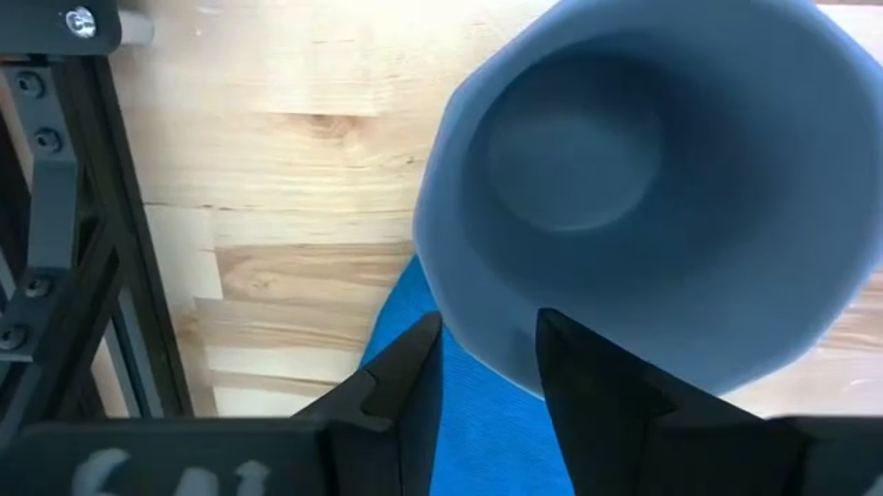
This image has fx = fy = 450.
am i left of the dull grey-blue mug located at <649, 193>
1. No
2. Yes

2.

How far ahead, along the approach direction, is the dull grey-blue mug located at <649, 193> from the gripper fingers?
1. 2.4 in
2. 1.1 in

1.

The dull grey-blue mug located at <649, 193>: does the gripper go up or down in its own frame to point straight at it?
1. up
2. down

1.

